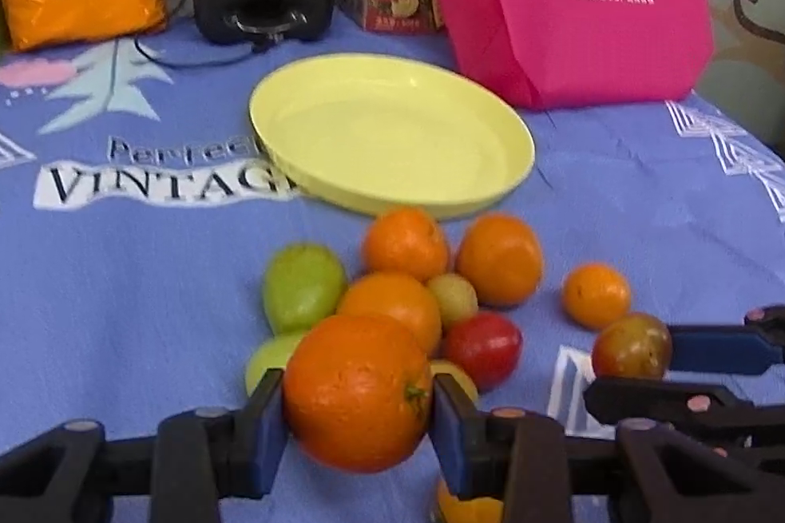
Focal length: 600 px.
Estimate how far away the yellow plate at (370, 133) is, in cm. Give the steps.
Actual size ≈ 18.3 cm
Edge pixels: (254, 128), (532, 143)
Size in the image = √((532 - 254)² + (143 - 128)²) = 278 px
Depth = focal length · actual size / size in the image = 600 · 18.3 / 278 = 39.5 cm
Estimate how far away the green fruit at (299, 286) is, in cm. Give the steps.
Actual size ≈ 3.5 cm
Edge pixels: (262, 292), (346, 279)
Size in the image = √((346 - 262)² + (292 - 279)²) = 85 px
Depth = focal length · actual size / size in the image = 600 · 3.5 / 85 = 24.7 cm
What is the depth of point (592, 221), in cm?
35.1
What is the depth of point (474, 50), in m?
0.450
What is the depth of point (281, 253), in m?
0.252
